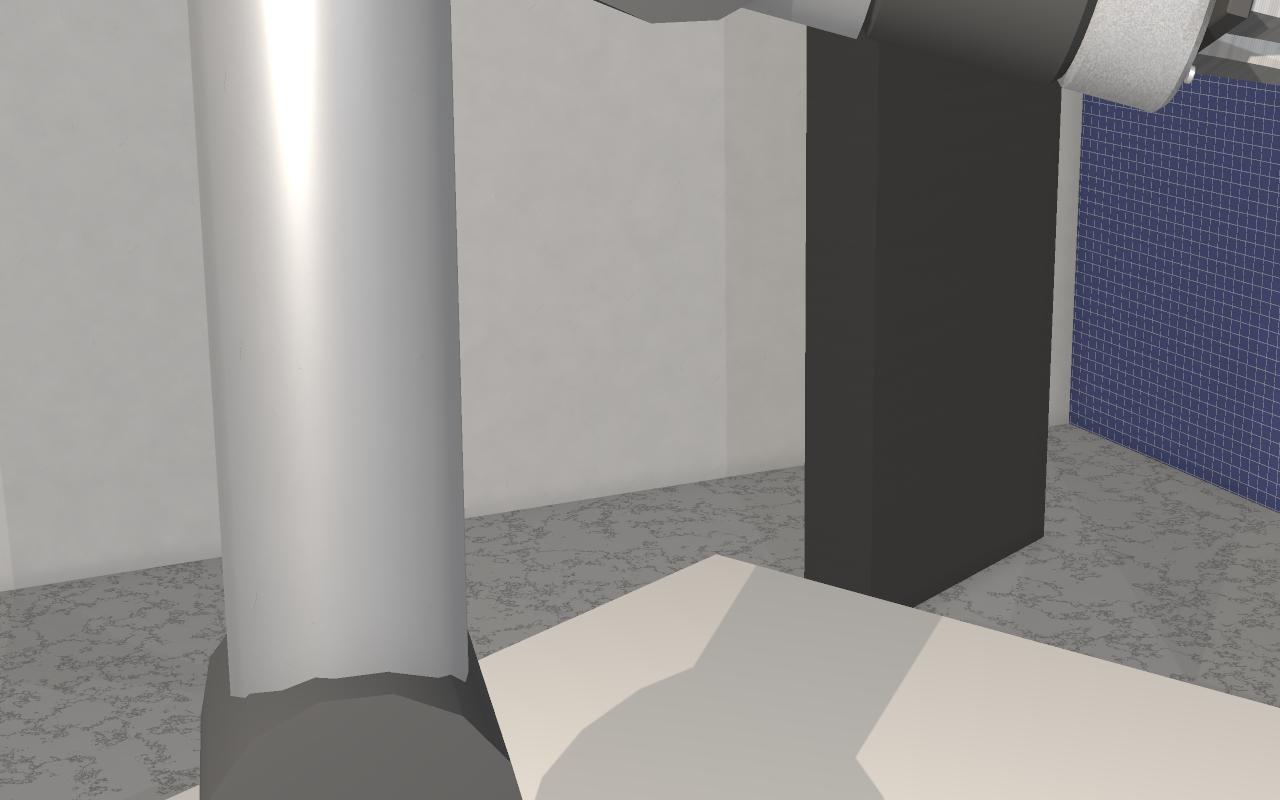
The range offset of the surface at <462, 54> beyond the surface at <292, 545> is 3.2 m.
Between the surface at <172, 399> and the surface at <650, 743>, the one lying at greater depth is the surface at <172, 399>.
Comparing the surface at <464, 70> and the surface at <244, 669>, the smaller distance from the camera belongs to the surface at <244, 669>.
The surface at <897, 503> sits 3.3 m from the camera.
The straight-line distance between the surface at <650, 743> and the surface at <464, 70> is 2.9 m.
